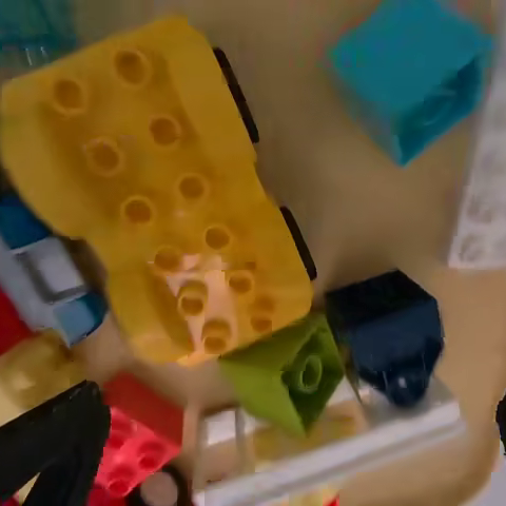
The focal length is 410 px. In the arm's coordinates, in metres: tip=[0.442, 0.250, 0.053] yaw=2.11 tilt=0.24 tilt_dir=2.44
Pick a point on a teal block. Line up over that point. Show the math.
Teal block: at (413, 74)
Going straight down, the gripper lands at: (269, 314)
Error right in the picture: about 0.045 m
Error up in the picture: about 0.072 m
Picture right, in the arm's axes = (cos(yaw), sin(yaw)) = (cos(2.11), sin(2.11)) = (-0.513, 0.858)
Picture up, in the arm's axes = (-sin(yaw), cos(yaw)) = (-0.858, -0.513)
Move = error right * picture right + error up * picture up = 0.045 * (-0.513, 0.858) + 0.072 * (-0.858, -0.513) = (-0.085, 0.002) m
Goal = tip + move = (0.442, 0.250) + (-0.085, 0.002) = (0.357, 0.252) m
Distance to move = sqrt((-0.085)^2 + 0.002^2) = 0.085 m
Lined up to begin with (within 0.02 m)? 0.085 >= 0.02, so no
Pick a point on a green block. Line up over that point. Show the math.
Green block: at (291, 374)
Going straight down, the gripper lands at: (269, 314)
Error right in the picture: about 0.007 m
Error up in the picture: about -0.027 m
Picture right, in the arm's axes = (cos(yaw), sin(yaw)) = (cos(2.11), sin(2.11)) = (-0.513, 0.858)
Picture up, in the arm's axes = (-sin(yaw), cos(yaw)) = (-0.858, -0.513)
Move = error right * picture right + error up * picture up = 0.007 * (-0.513, 0.858) + (-0.027) * (-0.858, -0.513) = (0.020, 0.020) m
Goal = tip + move = (0.442, 0.250) + (0.020, 0.020) = (0.462, 0.270) m
Distance to move = sqrt(0.020^2 + 0.020^2) = 0.028 m
Lined up to begin with (within 0.02 m)? 0.028 >= 0.02, so no
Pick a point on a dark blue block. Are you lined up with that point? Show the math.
Dark blue block: at (386, 329)
Going straight down, the gripper lands at: (269, 314)
Error right in the picture: about 0.038 m
Error up in the picture: about -0.008 m
Picture right, in the arm's axes = (cos(yaw), sin(yaw)) = (cos(2.11), sin(2.11)) = (-0.513, 0.858)
Picture up, in the arm's axes = (-sin(yaw), cos(yaw)) = (-0.858, -0.513)
Move = error right * picture right + error up * picture up = 0.038 * (-0.513, 0.858) + (-0.008) * (-0.858, -0.513) = (-0.013, 0.037) m
Goal = tip + move = (0.442, 0.250) + (-0.013, 0.037) = (0.429, 0.287) m
Distance to move = sqrt((-0.013)^2 + 0.037^2) = 0.039 m
Lined up (within 0.02 m)? 0.039 >= 0.02, so no
